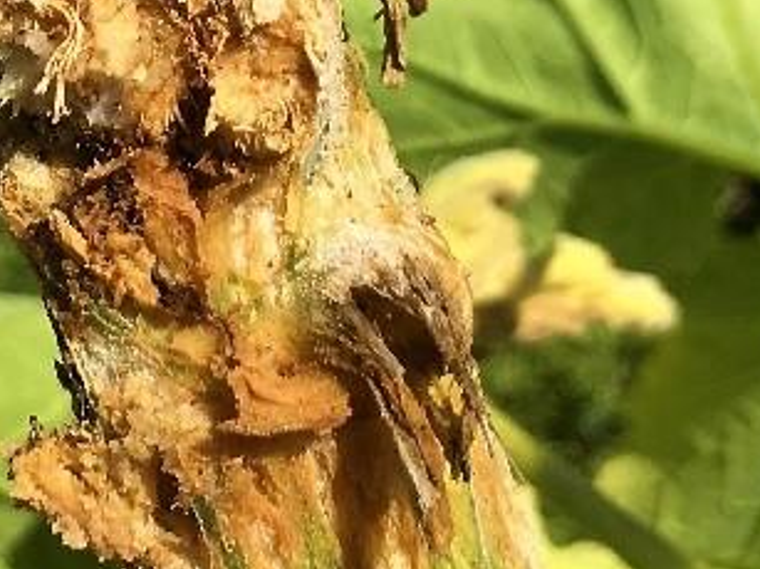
What's the camera depth reading for the yellowing leaf @ <526, 278> in metres?
I'd estimate 0.598 meters.
